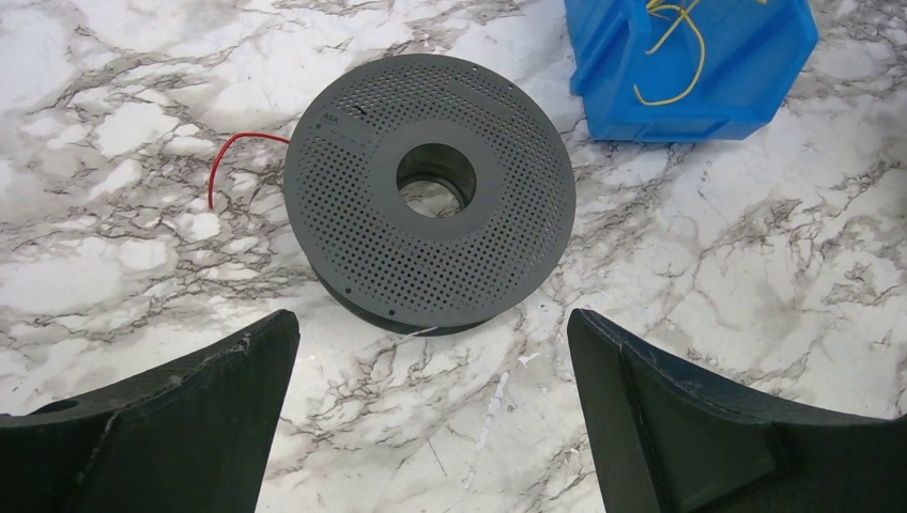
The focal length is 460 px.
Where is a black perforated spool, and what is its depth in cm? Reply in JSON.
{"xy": [353, 203], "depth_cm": 29.9}
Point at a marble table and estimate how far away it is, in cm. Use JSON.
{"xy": [749, 267], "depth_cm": 41.7}
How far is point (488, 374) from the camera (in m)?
0.353
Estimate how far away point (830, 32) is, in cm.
51.4
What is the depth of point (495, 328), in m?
0.363
